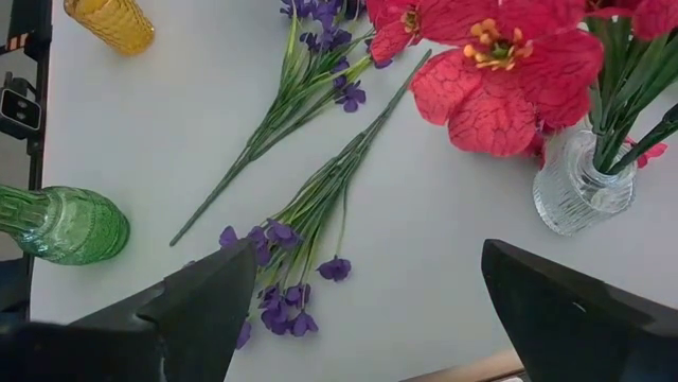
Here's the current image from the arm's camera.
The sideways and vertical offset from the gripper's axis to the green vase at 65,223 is 25 centimeters left and 7 centimeters down.
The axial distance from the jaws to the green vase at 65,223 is 17 centimeters.
